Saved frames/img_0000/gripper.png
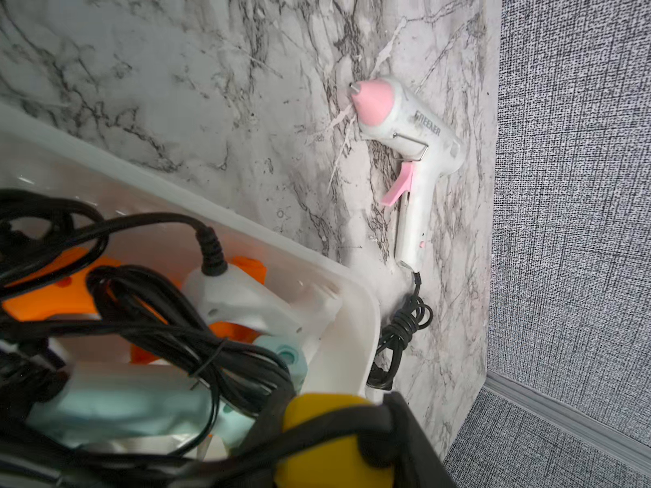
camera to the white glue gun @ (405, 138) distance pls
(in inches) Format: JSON {"result_in": 8.7}
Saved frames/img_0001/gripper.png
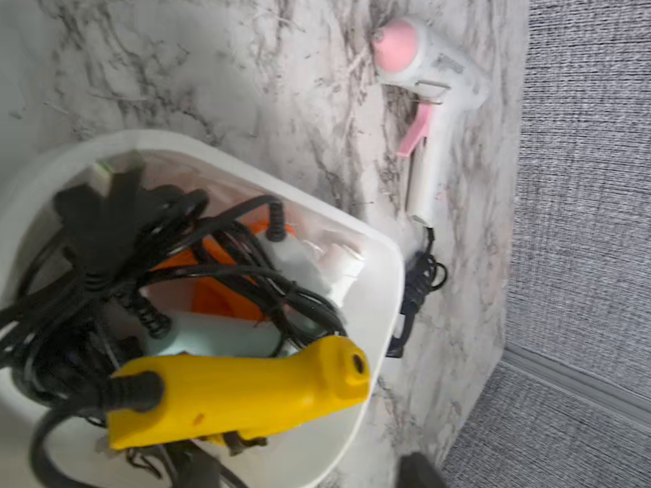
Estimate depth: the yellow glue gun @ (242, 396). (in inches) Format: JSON {"result_in": 5.6}
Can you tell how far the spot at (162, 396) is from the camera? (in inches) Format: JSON {"result_in": 4.7}
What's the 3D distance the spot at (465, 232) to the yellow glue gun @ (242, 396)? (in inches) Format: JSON {"result_in": 16.9}
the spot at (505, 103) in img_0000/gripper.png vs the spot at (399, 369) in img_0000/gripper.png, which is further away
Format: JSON {"result": "spot at (505, 103) in img_0000/gripper.png"}
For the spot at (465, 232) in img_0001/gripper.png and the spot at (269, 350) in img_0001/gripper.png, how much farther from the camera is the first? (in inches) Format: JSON {"result_in": 12.7}
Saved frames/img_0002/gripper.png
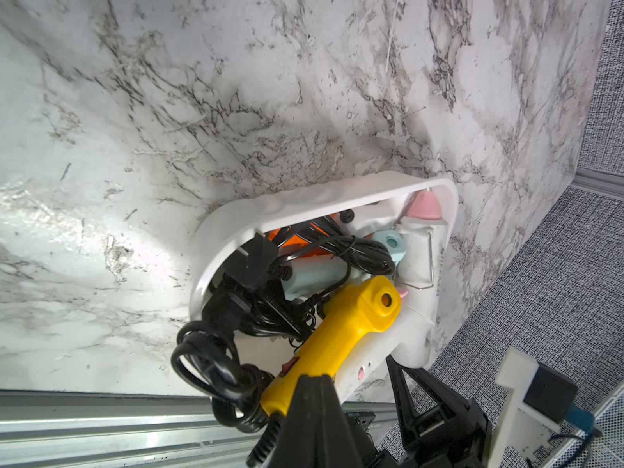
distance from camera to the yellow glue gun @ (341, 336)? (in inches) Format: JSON {"result_in": 6.6}
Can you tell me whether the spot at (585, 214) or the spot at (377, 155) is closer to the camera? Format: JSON {"result": "spot at (377, 155)"}
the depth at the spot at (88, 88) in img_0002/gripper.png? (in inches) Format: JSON {"result_in": 4.9}
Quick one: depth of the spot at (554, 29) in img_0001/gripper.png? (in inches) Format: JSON {"result_in": 21.0}
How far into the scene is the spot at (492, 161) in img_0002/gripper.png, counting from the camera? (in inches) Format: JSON {"result_in": 15.0}
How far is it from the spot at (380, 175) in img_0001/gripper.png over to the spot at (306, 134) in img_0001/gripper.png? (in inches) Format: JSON {"result_in": 3.8}
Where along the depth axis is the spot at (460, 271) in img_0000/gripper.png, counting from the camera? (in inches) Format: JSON {"result_in": 16.6}
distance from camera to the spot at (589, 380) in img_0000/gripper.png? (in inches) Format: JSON {"result_in": 22.0}
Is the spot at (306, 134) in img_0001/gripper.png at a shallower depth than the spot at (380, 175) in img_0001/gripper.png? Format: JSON {"result": true}
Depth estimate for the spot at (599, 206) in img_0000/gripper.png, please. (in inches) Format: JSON {"result_in": 16.7}
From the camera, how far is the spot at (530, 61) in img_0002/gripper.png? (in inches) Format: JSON {"result_in": 12.8}
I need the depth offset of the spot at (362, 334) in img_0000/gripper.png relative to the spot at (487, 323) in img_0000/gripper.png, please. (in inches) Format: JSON {"result_in": -15.2}
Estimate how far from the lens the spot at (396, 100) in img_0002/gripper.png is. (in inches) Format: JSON {"result_in": 9.2}
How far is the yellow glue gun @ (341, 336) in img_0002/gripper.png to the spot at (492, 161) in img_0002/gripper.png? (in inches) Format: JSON {"result_in": 14.1}
